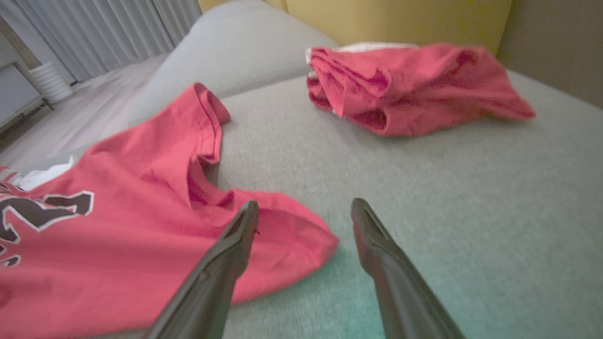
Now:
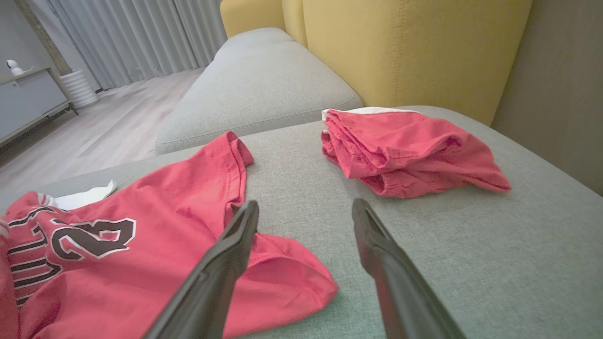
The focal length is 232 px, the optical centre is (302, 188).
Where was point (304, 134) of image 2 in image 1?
[288, 88]
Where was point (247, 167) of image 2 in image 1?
[222, 124]
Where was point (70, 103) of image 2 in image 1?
[44, 99]
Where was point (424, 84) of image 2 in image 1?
[418, 28]
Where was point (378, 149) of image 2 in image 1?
[378, 73]
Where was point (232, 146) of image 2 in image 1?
[202, 99]
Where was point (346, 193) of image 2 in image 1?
[340, 138]
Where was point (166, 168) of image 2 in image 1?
[126, 132]
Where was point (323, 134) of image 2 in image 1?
[309, 80]
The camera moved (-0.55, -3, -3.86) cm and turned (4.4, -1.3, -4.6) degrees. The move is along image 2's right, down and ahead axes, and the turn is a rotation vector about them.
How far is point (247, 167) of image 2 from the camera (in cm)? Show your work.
In image 1: (222, 124)
Lens distortion: small
Without the rotation = (222, 124) rotated by (-4.4, 1.3, 4.6) degrees = (234, 137)
Disparity in y = 137 − 167 = -30 px
Pixels from centre = 137 − 188 = -51 px
Depth = (focal length × move down − pixels from centre × move ahead) ÷ disparity = (232 × (-3) − (-51) × (-3.86)) ÷ (-30) = (-696 − 196.86) ÷ (-30) = -892.86 ÷ (-30) = 29.8 cm
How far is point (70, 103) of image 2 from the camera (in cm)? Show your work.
In image 1: (44, 99)
Lens distortion: too large to triangulate
Depth by eye ≈ 230.4 cm
